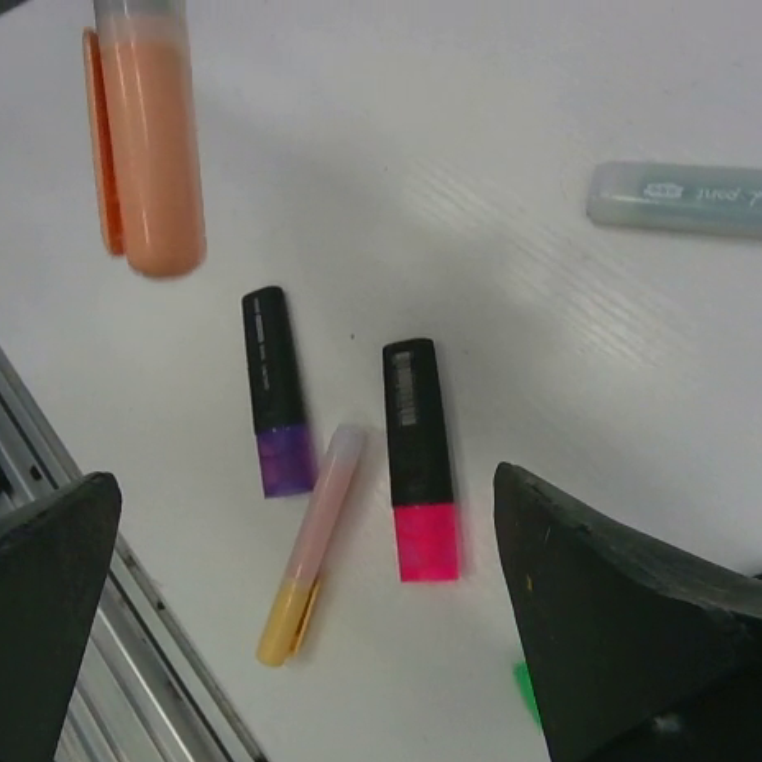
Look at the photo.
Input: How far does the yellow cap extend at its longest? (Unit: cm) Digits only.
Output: 4.0
